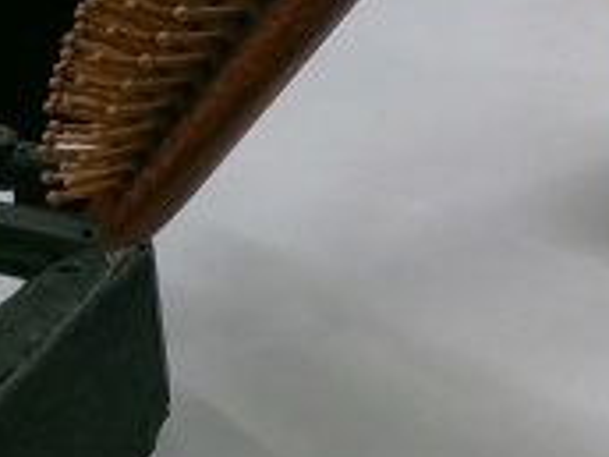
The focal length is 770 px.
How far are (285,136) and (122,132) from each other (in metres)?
0.263

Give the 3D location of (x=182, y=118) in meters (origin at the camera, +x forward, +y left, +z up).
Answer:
(0.171, 0.025, 0.024)

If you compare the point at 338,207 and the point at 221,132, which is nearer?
the point at 221,132

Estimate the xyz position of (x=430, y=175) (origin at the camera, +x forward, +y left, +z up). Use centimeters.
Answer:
(35.5, -5.9, 2.5)

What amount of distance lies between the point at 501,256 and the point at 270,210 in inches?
5.09

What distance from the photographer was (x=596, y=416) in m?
0.210

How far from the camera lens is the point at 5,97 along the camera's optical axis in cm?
134.2

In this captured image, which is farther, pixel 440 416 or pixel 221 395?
pixel 221 395

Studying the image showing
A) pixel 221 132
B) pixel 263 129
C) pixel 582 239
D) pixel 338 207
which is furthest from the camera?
pixel 263 129

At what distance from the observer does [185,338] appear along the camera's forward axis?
0.313 meters

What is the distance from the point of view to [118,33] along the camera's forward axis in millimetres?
184

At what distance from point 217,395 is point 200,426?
0.047 ft

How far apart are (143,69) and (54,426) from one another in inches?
4.52

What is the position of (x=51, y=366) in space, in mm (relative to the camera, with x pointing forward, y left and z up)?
(77, 23, -13)

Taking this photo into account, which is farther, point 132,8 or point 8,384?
point 132,8

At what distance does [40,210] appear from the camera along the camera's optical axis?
233 millimetres

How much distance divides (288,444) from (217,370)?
0.177 ft

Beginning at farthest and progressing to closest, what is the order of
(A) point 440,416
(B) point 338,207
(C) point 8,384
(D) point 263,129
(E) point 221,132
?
(D) point 263,129, (B) point 338,207, (A) point 440,416, (E) point 221,132, (C) point 8,384

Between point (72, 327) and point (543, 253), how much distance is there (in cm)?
22.8

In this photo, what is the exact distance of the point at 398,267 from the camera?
0.304 metres

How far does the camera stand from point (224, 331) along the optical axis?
1.013 ft

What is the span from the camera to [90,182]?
0.635 ft

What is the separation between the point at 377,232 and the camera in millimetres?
330
